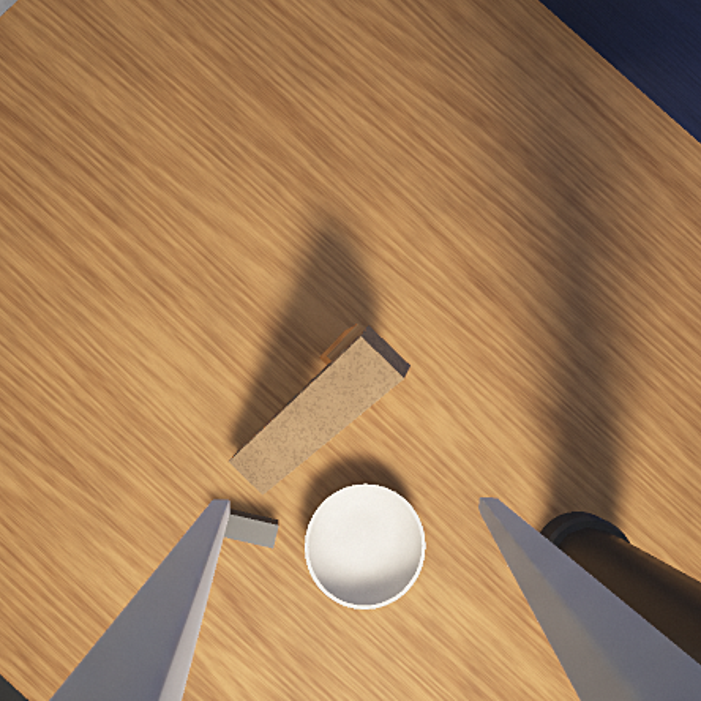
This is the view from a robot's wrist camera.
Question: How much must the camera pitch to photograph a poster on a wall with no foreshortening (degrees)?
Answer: 82

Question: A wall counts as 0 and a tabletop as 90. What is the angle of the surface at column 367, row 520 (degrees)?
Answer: 90

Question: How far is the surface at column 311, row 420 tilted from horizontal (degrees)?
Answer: 37

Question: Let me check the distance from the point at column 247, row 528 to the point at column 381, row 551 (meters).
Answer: 0.125

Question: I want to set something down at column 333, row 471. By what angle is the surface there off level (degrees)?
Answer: 0

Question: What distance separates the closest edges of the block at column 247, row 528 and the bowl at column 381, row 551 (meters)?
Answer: 0.026

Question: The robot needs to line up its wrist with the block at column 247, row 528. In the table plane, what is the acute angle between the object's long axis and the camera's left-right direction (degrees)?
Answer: 13

